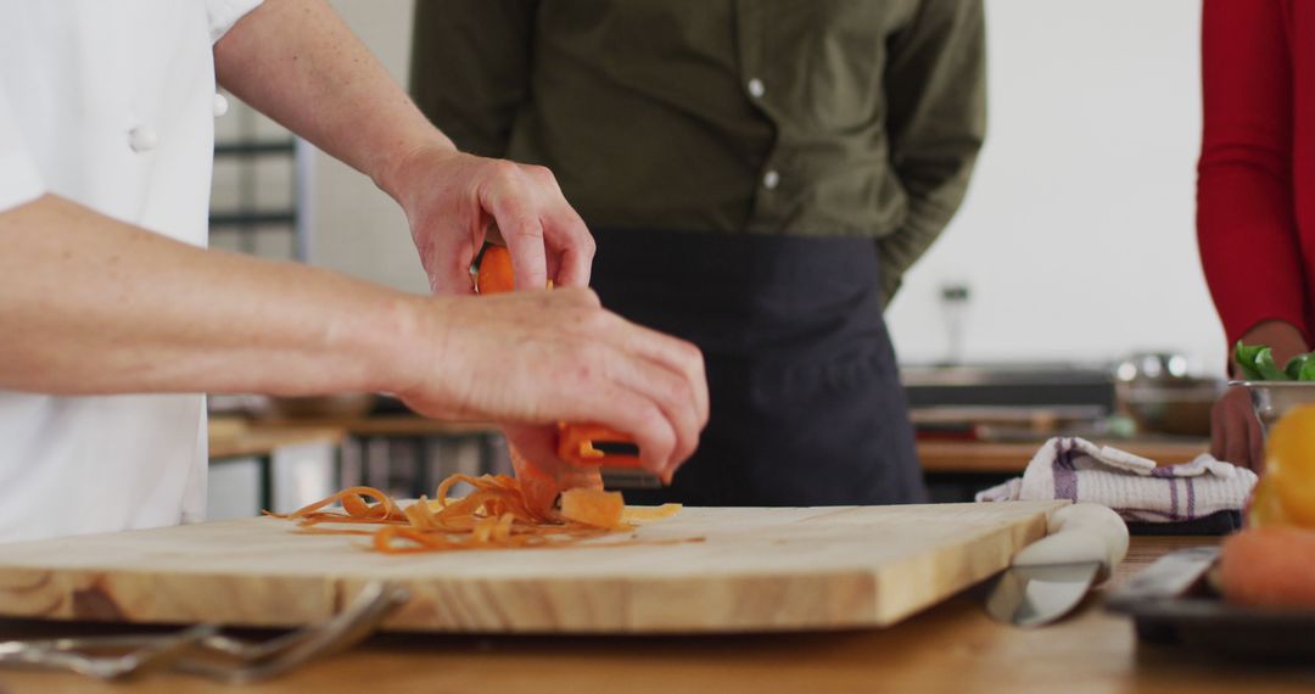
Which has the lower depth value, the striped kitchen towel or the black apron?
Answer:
The striped kitchen towel.
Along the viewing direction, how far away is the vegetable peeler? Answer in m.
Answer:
1.15 m.
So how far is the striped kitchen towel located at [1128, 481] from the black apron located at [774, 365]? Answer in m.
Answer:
0.61 m.
